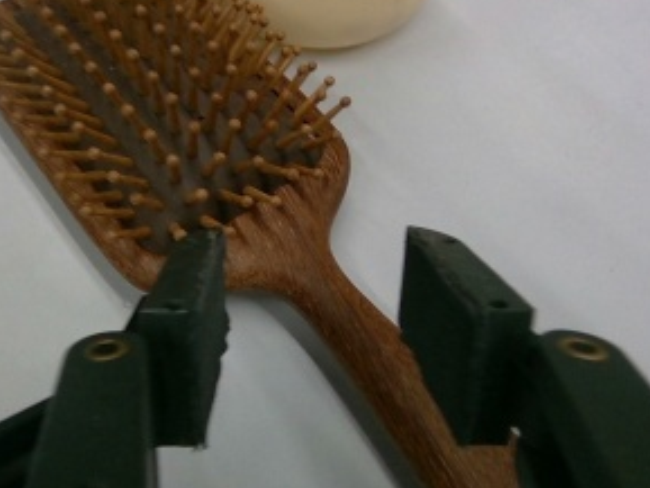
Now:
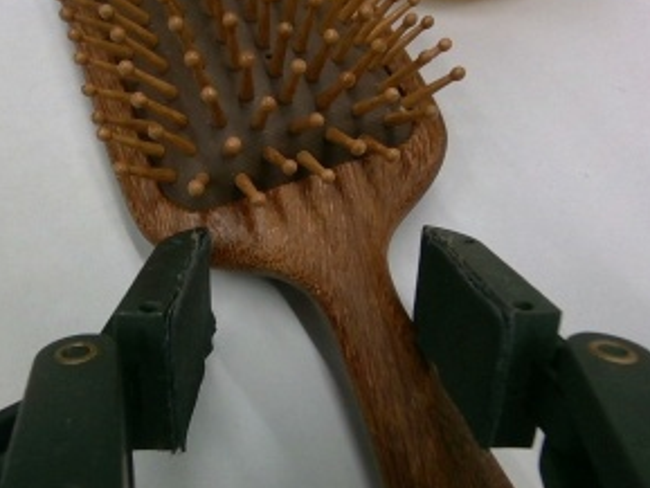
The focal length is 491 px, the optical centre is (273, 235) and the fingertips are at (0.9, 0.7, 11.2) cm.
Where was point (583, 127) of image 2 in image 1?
[458, 139]
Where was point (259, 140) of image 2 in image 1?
[212, 185]
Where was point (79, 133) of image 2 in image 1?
[45, 203]
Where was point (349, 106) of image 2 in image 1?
[273, 144]
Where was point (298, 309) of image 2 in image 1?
[275, 312]
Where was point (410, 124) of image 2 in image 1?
[320, 146]
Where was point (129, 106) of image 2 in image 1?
[102, 181]
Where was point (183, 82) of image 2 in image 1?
[139, 153]
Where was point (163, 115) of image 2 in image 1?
[131, 184]
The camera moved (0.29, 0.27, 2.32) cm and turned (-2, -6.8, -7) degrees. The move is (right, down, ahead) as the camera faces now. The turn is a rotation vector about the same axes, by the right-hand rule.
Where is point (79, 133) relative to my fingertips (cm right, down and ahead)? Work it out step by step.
In image 1: (45, 203)
Lens distortion: small
Corrected for the turn = (45, 203) rotated by (2, 6.8, 7) degrees = (118, 165)
Disparity in x = 118 - 79 = 39 px
Pixels from centre = 118 - 273 = -155 px
Depth = (focal length * move right - pixels from centre * move ahead) / disparity = (491 * 0.29 - (-155) * 2.32) / 39 = (142.39 - (-359.6)) / 39 = 501.99 / 39 = 12.9 cm
Right of the camera = (x - centre x) * depth / focal length = (79 - 273) * 12.9 / 491 = -5.1 cm
Down from the camera = (y - centre y) * depth / focal length = (133 - 235) * 12.9 / 491 = -2.7 cm
Offset = (right, down, depth) - fingertips = (-5.1, -2.7, 12.9) - (0.9, 0.7, 11.2) = (-6.0, -3.4, 1.7) cm
Between the fingers? no
